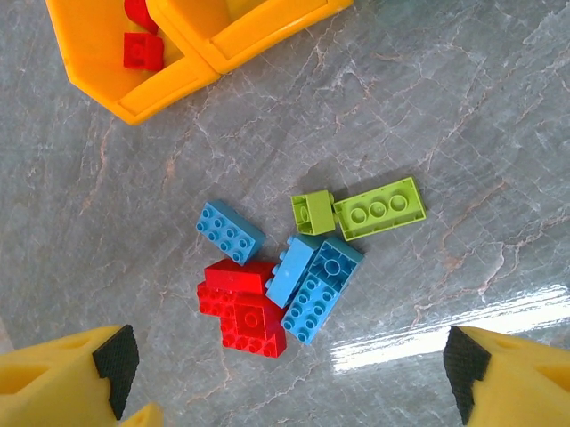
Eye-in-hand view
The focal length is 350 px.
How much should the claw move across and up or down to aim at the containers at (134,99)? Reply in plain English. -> The gripper is lined up with the containers at (134,99) once it moves 5.7 inches left and 1.0 inches up.
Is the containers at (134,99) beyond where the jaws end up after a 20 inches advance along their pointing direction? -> no
